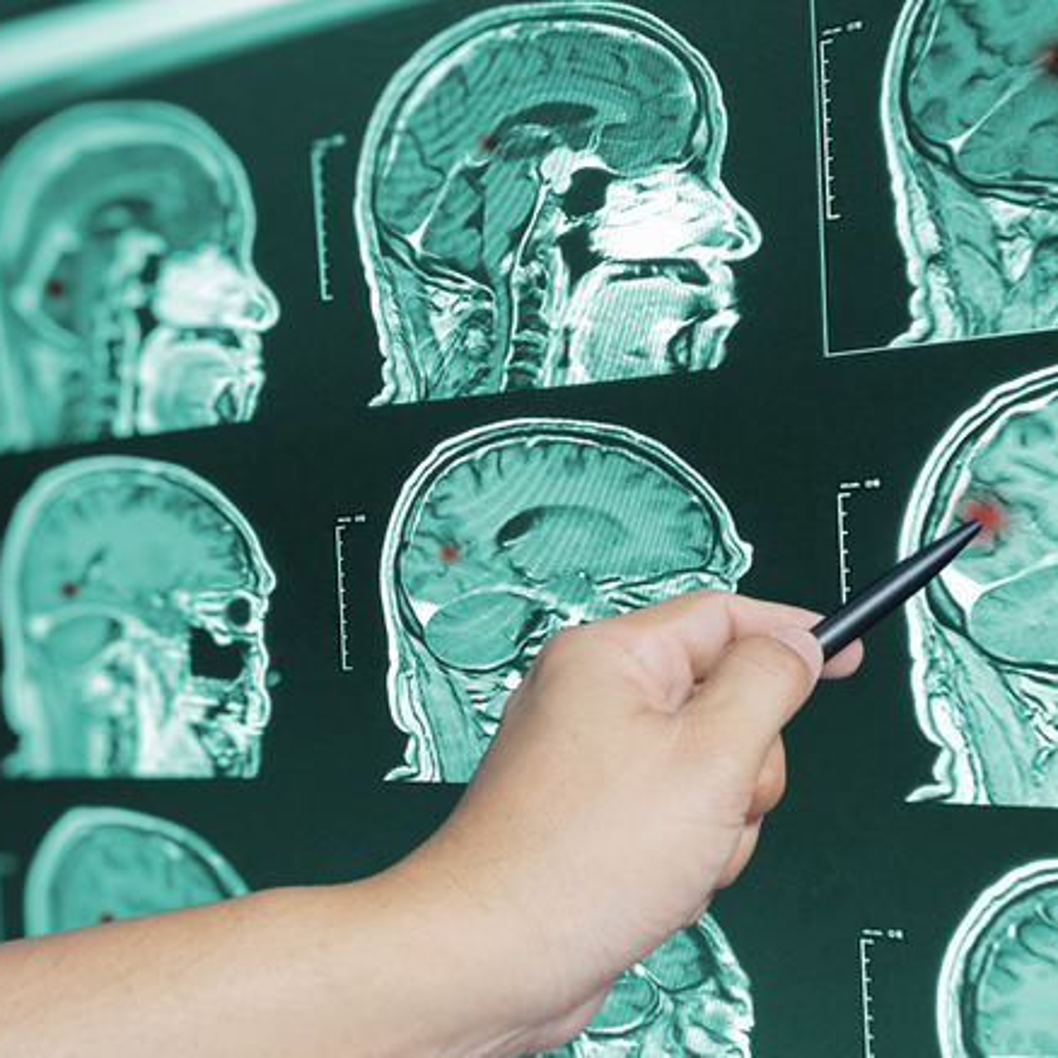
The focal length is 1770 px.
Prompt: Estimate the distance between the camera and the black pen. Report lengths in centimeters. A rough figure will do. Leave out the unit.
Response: 45

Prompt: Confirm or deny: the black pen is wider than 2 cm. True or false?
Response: False.

